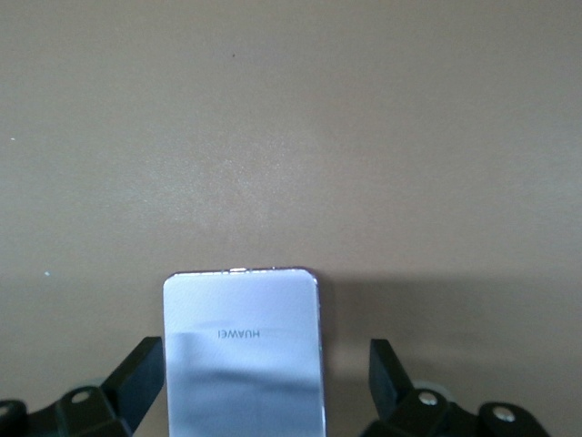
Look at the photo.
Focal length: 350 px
**In the tool frame, what's the up-or-down component of the offset to the phone from the tool axis? Measure in inches. Digits only. Count up as positive.**
-0.5

**How far should you strafe to line up with the phone? Measure in inches. Digits only. Positive means right.**
-0.5

